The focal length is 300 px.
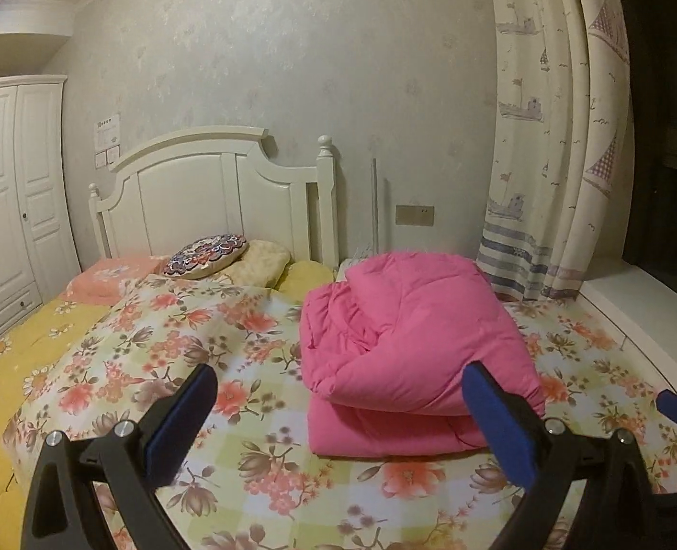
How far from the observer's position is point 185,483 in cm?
26.3

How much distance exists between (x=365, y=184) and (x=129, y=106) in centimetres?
144.0

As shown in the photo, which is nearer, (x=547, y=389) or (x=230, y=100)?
(x=547, y=389)

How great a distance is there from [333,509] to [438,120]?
1341mm

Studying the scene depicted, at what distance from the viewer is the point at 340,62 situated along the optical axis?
105.6 centimetres

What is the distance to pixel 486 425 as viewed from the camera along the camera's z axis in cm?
8.6

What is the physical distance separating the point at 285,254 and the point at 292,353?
823mm

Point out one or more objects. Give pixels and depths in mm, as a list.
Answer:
- peach pillow (102, 278): 1142 mm
- pale wall (269, 53): 1057 mm
- round patterned cushion (207, 254): 1065 mm
- white headboard (207, 192): 1294 mm
- beige pillow (265, 262): 1167 mm

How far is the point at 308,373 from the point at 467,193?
3.941 feet

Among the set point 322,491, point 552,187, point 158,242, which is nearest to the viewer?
point 322,491

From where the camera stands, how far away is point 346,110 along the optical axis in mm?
1142

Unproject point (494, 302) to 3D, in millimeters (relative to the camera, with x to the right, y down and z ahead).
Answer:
(205, 35, 350)

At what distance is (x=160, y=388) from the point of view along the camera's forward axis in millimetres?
371

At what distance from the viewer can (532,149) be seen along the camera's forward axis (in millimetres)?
804

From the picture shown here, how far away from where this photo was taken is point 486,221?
1028mm

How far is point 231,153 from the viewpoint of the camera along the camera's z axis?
47.49 inches

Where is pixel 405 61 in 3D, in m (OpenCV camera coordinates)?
(0.288, -0.934, 1.023)

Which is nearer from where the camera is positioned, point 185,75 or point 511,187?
point 511,187
